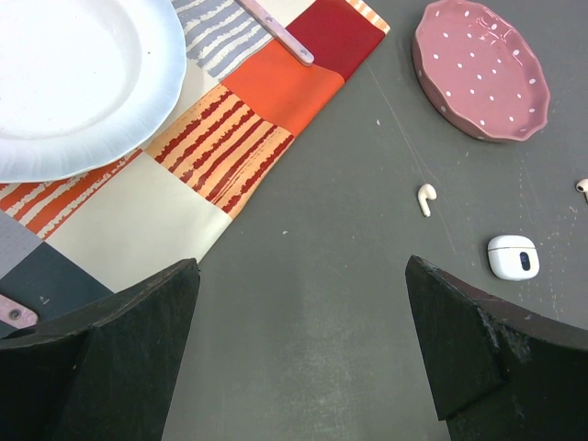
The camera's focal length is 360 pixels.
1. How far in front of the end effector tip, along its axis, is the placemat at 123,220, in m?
0.082 m ahead.
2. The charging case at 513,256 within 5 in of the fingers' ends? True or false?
False.
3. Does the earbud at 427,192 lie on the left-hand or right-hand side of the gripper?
I'm going with right.
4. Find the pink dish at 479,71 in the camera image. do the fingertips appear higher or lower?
The fingertips are lower in the camera image.
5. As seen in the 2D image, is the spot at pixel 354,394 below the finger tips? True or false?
True.
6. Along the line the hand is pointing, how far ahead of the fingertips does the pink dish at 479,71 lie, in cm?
Around 33.9 cm forward.
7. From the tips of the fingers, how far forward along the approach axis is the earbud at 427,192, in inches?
Something like 6.6 in.
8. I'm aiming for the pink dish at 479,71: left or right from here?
Should be right.
